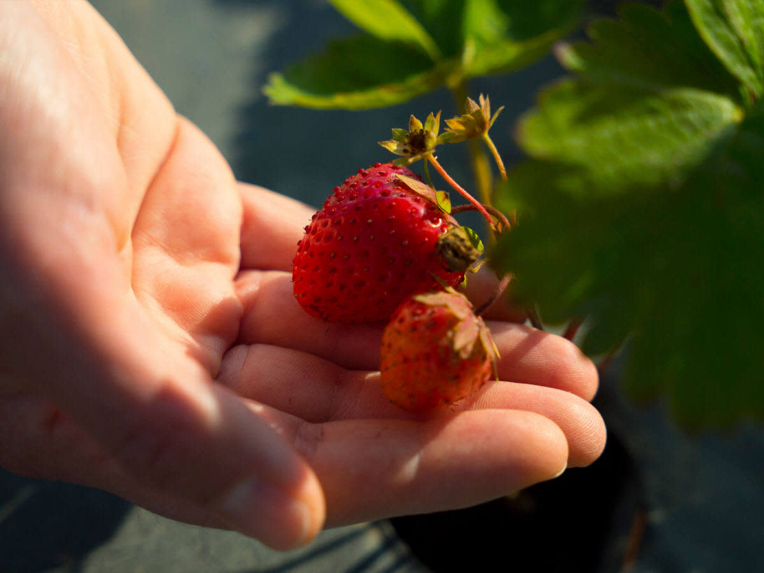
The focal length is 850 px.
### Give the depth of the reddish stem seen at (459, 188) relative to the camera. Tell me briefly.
It's 166 millimeters away.

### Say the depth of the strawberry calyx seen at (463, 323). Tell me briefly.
Around 156 millimeters.

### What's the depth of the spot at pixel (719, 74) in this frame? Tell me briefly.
143 millimeters from the camera.

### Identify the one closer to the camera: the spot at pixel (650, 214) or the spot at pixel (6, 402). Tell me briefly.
That would be the spot at pixel (650, 214).

